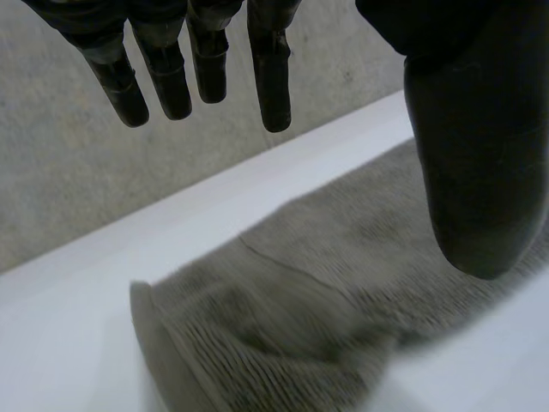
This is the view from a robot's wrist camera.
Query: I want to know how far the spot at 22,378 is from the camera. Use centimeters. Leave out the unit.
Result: 28.8
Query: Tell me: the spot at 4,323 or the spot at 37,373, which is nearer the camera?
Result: spot at 37,373
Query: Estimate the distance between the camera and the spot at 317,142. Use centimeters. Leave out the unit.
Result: 61.2
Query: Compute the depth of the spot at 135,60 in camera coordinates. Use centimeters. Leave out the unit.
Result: 52.2
